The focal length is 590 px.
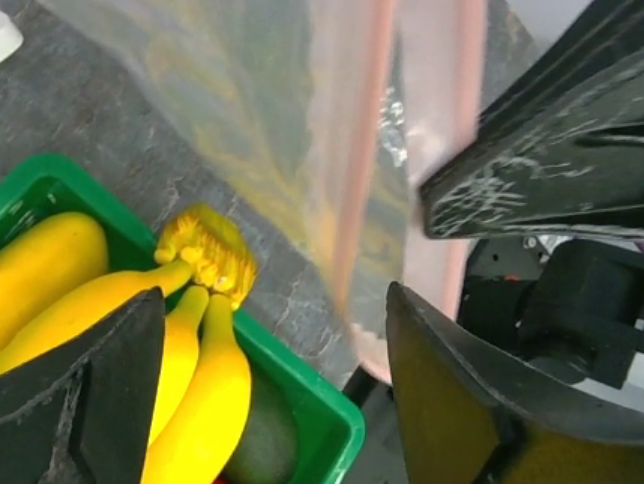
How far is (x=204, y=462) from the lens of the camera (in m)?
0.262

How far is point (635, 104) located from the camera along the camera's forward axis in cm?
11.5

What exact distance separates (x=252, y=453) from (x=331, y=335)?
0.119 meters

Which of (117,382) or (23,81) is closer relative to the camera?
(117,382)

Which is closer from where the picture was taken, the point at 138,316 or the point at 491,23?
the point at 138,316

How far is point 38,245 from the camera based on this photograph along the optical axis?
0.271 meters

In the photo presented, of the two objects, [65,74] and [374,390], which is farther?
[374,390]

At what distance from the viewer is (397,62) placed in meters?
0.114

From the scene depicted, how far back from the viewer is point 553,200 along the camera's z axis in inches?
5.14

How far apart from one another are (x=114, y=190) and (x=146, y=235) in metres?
0.071

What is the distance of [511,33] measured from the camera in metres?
0.551

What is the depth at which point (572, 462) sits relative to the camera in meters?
0.058

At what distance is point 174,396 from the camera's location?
0.823 ft

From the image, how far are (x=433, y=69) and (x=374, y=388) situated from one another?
13.93 inches

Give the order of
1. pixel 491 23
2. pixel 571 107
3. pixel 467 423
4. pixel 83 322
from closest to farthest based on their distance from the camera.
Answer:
pixel 467 423 < pixel 571 107 < pixel 83 322 < pixel 491 23

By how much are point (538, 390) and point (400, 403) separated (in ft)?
0.170

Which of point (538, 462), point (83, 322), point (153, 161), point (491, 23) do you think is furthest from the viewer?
point (491, 23)

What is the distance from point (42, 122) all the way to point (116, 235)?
0.316 feet

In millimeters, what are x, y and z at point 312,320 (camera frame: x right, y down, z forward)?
(-7, 55, 416)

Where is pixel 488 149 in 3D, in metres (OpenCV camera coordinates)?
(0.034, -0.019, 0.123)

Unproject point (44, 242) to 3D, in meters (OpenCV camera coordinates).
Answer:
(-0.133, 0.000, 0.272)

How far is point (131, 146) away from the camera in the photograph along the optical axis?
35.8 cm
